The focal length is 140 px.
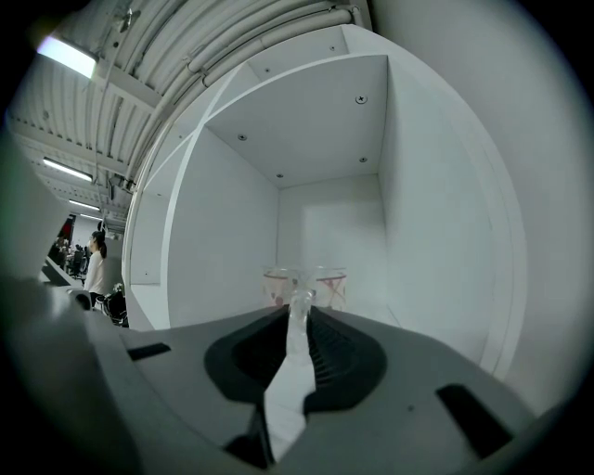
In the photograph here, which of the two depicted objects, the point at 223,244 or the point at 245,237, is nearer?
the point at 223,244

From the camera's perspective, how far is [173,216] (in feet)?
0.43

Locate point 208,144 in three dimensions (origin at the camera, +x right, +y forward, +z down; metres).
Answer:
(-0.138, 0.170, -0.141)

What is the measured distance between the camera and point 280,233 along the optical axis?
35.1cm

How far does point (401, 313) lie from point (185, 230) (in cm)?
31.3

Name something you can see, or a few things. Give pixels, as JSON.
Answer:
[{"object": "cup", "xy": [332, 287]}]

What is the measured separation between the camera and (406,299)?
148 millimetres

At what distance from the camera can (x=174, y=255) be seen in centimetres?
13.1

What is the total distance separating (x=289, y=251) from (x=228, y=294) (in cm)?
16.9

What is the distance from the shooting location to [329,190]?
0.32 m

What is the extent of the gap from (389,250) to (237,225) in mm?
282

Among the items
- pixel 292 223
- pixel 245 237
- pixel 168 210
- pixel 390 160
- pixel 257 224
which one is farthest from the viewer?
pixel 292 223

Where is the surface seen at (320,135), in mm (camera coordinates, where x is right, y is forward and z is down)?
(35, 196, -161)

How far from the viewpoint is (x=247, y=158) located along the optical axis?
0.805 feet

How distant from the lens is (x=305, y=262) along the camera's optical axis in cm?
31.5

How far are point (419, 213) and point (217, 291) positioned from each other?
0.28 meters

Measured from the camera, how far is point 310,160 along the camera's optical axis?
0.26 m
